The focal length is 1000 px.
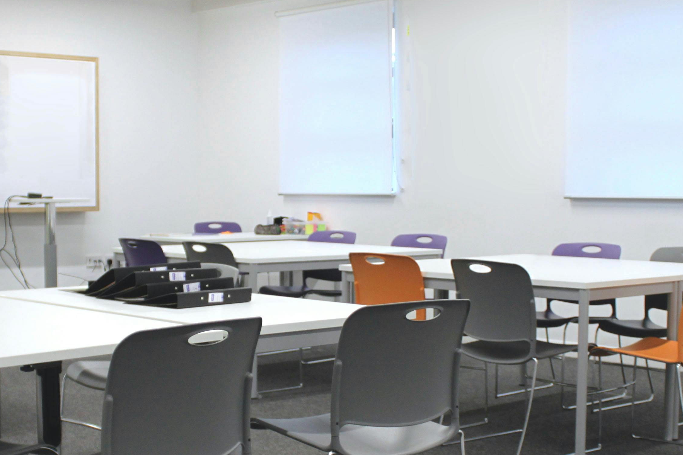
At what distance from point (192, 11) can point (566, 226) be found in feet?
15.6

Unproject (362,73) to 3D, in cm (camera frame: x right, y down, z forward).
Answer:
(18, -130, 856)

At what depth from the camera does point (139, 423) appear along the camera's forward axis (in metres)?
2.27

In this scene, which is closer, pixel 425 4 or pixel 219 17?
pixel 425 4

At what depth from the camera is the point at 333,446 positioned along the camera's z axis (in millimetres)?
2692

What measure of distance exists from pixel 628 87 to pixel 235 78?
13.8 ft

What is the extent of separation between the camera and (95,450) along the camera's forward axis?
4.32 metres

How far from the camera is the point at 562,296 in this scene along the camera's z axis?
14.5ft

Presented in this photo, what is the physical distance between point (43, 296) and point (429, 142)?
16.1 ft

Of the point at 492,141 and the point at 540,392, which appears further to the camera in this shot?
the point at 492,141

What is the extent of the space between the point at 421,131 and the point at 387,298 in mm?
3561

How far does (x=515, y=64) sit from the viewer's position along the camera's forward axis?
745 cm

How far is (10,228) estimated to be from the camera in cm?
888

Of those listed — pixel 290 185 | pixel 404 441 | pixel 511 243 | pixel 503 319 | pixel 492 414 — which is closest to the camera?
pixel 404 441

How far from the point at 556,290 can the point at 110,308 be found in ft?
6.58

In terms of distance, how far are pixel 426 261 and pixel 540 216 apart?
6.98 feet

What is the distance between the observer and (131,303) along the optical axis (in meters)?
3.36

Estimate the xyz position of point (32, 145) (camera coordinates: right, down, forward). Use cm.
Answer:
(-273, -72, 887)

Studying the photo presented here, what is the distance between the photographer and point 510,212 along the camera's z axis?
7525 millimetres

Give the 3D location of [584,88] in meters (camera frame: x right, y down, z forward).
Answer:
(1.70, -0.97, 7.05)

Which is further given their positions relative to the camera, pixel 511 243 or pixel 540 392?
pixel 511 243

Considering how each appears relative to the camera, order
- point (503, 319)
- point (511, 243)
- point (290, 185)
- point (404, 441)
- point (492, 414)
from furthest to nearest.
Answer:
point (290, 185) > point (511, 243) > point (492, 414) > point (503, 319) > point (404, 441)

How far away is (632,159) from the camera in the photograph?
6.80 meters
